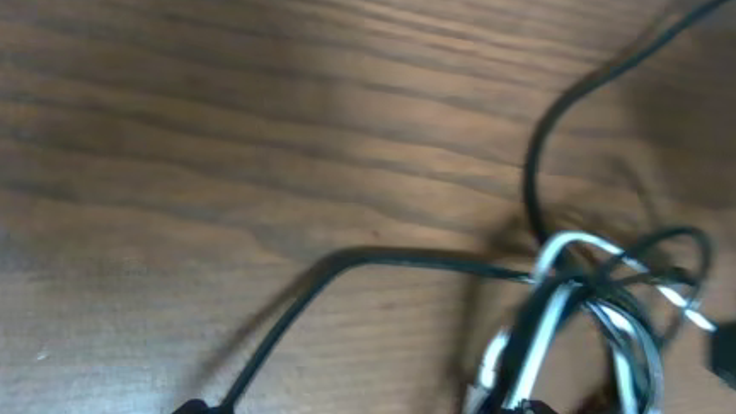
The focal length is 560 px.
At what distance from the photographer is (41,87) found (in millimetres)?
161

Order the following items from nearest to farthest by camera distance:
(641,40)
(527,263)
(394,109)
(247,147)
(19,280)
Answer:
1. (19,280)
2. (247,147)
3. (394,109)
4. (527,263)
5. (641,40)

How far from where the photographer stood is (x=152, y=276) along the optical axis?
0.556ft

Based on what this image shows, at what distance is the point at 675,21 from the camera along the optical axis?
0.274 meters

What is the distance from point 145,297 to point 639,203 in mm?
216

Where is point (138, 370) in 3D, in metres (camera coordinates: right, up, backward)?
(-0.070, -0.050, -0.166)

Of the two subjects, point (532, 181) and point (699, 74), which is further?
point (699, 74)

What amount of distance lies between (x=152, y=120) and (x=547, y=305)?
143 mm

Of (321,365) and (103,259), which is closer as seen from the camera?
(103,259)

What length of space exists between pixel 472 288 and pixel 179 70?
0.432ft

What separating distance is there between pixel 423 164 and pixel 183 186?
87mm

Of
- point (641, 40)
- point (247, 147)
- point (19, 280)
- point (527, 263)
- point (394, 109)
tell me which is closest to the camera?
point (19, 280)

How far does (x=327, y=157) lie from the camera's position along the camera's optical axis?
0.195 m

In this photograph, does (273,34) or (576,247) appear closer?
(273,34)

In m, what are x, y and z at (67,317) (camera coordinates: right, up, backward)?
(-0.088, -0.032, -0.159)

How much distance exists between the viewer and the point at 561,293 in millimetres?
193

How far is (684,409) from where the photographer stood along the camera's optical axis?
261 mm

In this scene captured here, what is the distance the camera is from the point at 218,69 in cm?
18.2

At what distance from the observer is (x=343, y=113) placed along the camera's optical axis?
19.9 cm

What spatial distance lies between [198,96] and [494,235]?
0.403ft

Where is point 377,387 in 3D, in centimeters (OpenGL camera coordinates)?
(0.3, -6.5, -19.7)

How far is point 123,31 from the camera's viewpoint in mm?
171
